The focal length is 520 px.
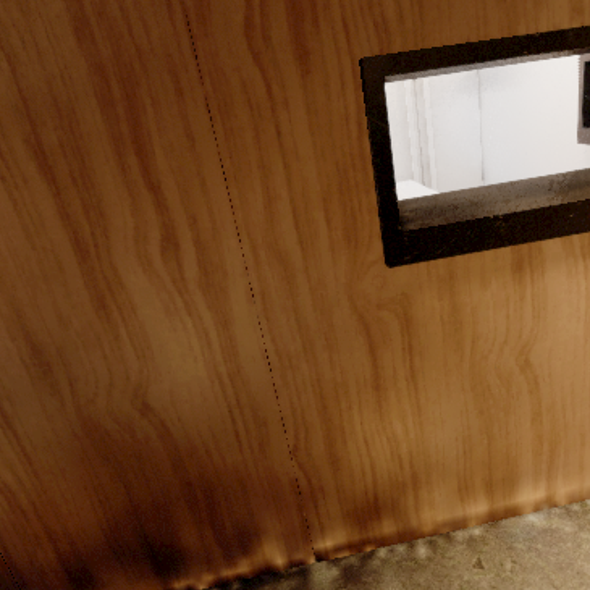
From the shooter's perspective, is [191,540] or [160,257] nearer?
[160,257]

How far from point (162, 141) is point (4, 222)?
1.52ft

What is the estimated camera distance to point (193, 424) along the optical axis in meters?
1.69

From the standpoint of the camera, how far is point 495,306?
1.59 metres

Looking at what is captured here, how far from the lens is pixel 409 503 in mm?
1823

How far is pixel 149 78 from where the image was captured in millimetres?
1378

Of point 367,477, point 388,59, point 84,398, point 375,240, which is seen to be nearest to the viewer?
point 388,59

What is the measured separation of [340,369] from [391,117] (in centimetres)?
413

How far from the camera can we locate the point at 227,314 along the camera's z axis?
1.57m

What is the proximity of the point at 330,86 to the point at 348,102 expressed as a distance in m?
0.06

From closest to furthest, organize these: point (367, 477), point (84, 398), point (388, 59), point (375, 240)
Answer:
point (388, 59) < point (375, 240) < point (84, 398) < point (367, 477)

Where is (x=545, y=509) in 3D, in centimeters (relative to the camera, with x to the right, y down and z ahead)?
(98, 84, 186)

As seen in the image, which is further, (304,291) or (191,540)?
(191,540)

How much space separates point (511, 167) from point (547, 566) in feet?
12.6

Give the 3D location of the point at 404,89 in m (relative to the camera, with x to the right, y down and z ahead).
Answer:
(1.10, -1.99, 5.09)

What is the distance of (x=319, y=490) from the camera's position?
70.4 inches

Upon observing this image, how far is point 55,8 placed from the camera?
4.37 feet

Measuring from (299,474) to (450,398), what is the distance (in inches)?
22.9

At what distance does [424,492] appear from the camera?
1810 millimetres

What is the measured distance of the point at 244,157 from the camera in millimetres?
1440

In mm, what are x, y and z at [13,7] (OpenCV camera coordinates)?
(-626, -649, 1331)

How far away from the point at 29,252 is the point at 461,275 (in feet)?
3.99

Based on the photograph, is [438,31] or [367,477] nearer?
[438,31]
